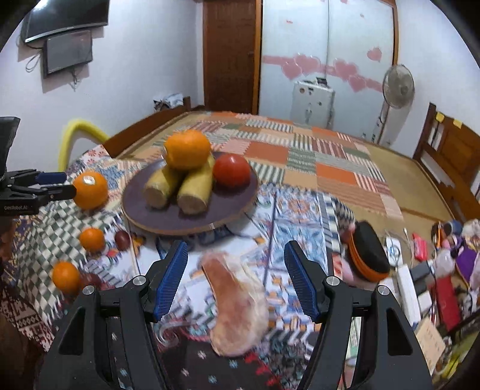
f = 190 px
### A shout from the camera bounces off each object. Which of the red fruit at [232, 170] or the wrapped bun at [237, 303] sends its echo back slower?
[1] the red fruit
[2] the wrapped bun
1

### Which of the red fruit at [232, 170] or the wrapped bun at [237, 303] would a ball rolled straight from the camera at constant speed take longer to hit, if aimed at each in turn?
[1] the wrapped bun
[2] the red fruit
2

